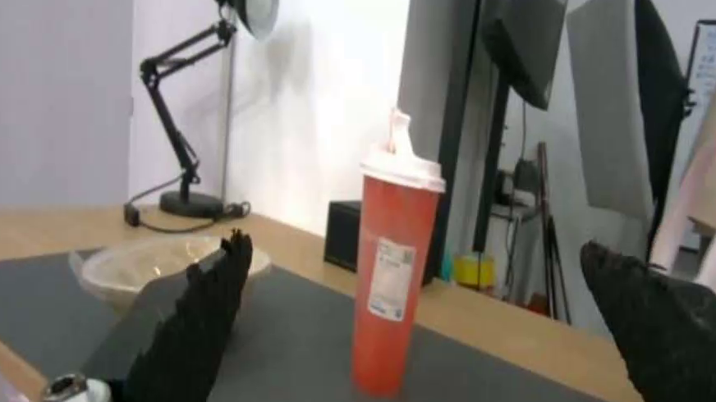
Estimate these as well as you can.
- Determine the physical width of the red cup located at [403, 185].
A. 9.6 cm
B. 6.6 cm
- B
- Looking at this photo, what's the depth of the red cup located at [403, 185]?
A. 71.2 cm
B. 37.0 cm
C. 10.0 cm
D. 19.2 cm
- B
